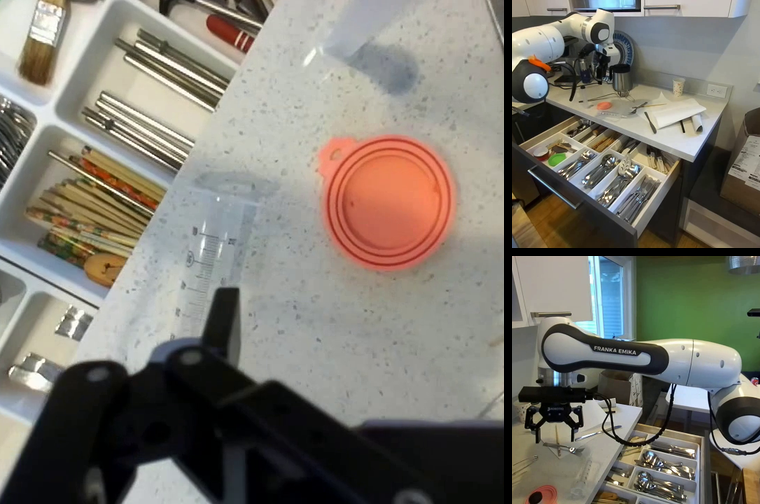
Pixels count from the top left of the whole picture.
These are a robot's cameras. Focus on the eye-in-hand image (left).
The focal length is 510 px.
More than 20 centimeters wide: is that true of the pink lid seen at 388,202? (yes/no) no
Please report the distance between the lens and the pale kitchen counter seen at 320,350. ~36.6 centimeters
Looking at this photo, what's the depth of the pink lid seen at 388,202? ~35.1 centimeters
